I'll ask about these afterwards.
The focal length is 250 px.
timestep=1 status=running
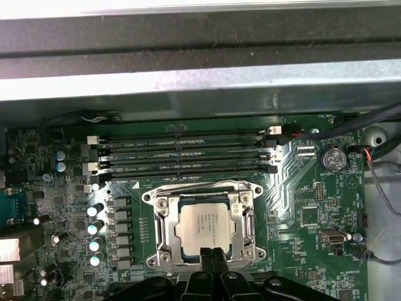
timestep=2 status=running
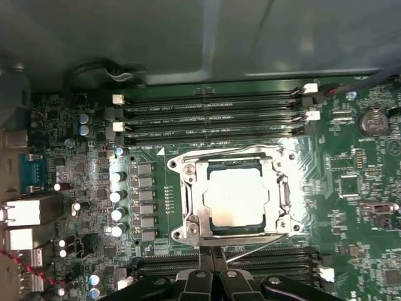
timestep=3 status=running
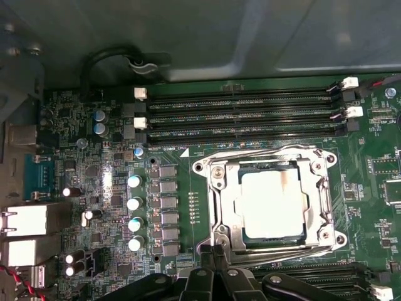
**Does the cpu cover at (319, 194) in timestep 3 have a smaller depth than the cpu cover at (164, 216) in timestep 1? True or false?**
True.

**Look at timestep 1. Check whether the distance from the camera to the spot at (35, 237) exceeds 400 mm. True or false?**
False.

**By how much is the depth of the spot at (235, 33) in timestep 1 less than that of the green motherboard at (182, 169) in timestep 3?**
115 mm.

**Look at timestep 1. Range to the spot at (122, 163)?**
206 mm.

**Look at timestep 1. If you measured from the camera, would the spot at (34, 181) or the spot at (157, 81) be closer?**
The spot at (157, 81).

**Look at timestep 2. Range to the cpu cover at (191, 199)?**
191 mm.

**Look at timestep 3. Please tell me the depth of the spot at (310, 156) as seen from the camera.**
173 mm.

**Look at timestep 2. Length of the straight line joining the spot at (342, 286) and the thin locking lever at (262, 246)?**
72 mm.

